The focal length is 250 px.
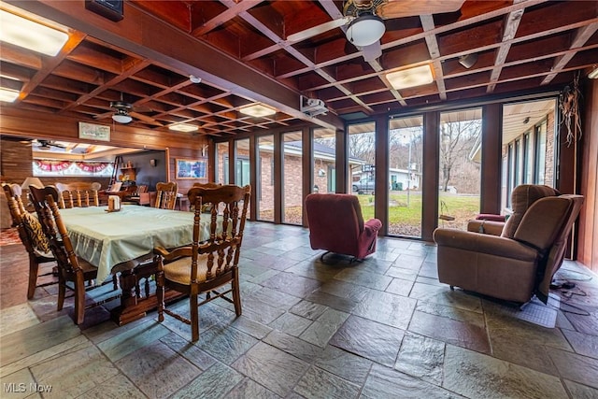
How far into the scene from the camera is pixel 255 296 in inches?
103

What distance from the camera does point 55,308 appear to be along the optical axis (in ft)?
7.73

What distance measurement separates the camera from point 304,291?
2.74 meters

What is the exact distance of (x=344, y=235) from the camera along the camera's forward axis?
3484mm

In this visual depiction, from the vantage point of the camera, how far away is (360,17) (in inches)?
72.9

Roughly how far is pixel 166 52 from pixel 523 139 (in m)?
7.34

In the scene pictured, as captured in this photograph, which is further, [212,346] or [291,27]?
[291,27]

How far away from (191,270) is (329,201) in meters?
1.94

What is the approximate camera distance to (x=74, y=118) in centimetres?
559

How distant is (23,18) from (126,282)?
2.52m

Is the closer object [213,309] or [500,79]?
[213,309]

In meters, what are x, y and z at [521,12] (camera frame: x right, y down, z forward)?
(1.93, -1.62, 2.18)

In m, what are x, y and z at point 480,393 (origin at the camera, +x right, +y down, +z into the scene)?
(1.03, 1.10, 1.42)

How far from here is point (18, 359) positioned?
170 cm

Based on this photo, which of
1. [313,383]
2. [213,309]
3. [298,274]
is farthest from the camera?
[298,274]

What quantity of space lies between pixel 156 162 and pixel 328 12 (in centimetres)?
759

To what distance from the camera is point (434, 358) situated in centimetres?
171

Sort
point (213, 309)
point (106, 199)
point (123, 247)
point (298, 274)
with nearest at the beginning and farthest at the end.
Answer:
1. point (123, 247)
2. point (213, 309)
3. point (298, 274)
4. point (106, 199)

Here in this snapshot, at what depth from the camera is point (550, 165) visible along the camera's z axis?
4.23 m

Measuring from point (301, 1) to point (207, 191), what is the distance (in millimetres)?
1948

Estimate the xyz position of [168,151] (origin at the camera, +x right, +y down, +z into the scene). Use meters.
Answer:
(-3.81, -1.39, 7.35)

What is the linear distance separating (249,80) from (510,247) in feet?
10.9

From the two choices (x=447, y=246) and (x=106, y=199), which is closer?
(x=447, y=246)
